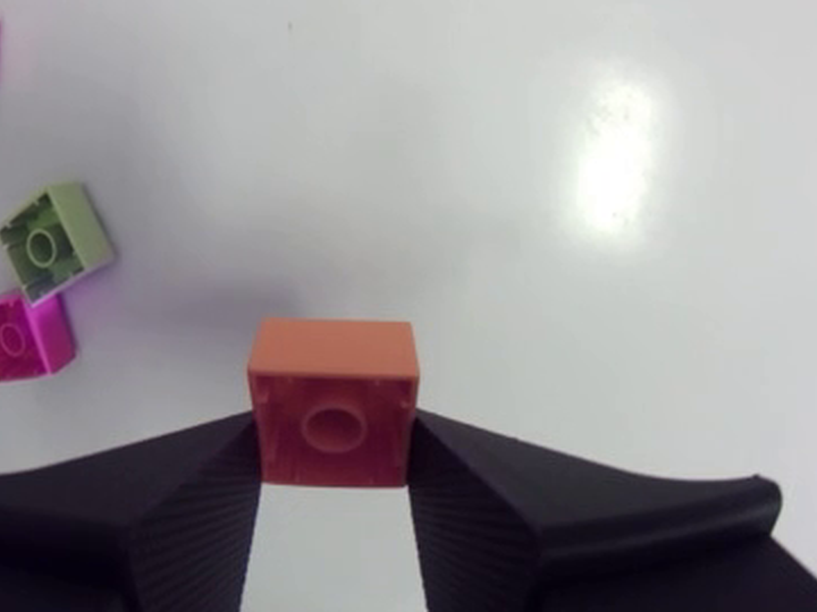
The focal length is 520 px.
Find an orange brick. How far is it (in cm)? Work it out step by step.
Position in the image: (334, 404)
Edge pixels: (251, 401), (417, 406)
Span in the image = √((417 − 251)² + (406 − 401)²) = 166 px
True span ≈ 3.1 cm
Distance = focal length × true span / span in the image = 520 × 3.1 / 166 = 9.7 cm
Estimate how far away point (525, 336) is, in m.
0.167
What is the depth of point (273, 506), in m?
0.197
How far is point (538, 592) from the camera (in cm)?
3.9
